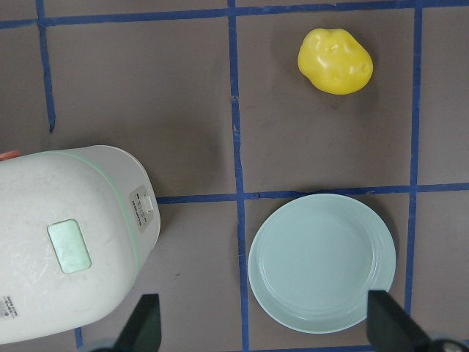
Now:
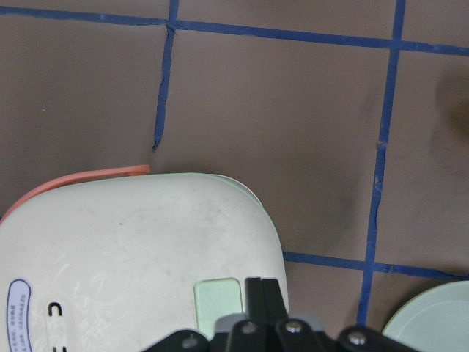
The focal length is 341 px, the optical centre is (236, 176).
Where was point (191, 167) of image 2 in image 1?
[85, 142]
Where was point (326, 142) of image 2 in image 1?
[189, 103]
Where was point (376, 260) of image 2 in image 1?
[245, 191]
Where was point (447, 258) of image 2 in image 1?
[299, 180]
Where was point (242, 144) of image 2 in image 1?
[122, 116]
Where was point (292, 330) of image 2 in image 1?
on the gripper
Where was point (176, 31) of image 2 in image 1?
[47, 28]
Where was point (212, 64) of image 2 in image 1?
[83, 52]
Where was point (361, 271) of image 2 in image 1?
[235, 201]
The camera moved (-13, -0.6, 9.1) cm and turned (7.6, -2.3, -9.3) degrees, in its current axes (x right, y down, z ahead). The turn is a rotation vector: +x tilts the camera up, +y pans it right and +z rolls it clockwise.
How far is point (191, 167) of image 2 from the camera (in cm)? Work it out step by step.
Same point in image 1: (85, 142)
Lens distortion: small
Without the rotation = (85, 142) rotated by (-7.6, 2.3, 9.3) degrees = (106, 165)
Disparity in x = 106 − 191 = -85 px
Pixels from centre = 106 − 236 = -130 px
Depth = (focal length × move right − pixels from centre × move ahead) / disparity = (341 × (-13) − (-130) × 9.1) / (-85) = (-4433 − (-1183)) / (-85) = -3250 / (-85) = 38.2 cm
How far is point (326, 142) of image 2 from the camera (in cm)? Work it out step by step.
Same point in image 1: (189, 103)
Lens distortion: small
Without the rotation = (189, 103) rotated by (-7.6, 2.3, 9.3) degrees = (212, 144)
Disparity in x = 212 − 326 = -114 px
Pixels from centre = 212 − 236 = -24 px
Depth = (focal length × move right − pixels from centre × move ahead) / disparity = (341 × (-13) − (-24) × 9.1) / (-114) = (-4433 − (-218.4)) / (-114) = -4214.6 / (-114) = 37.0 cm
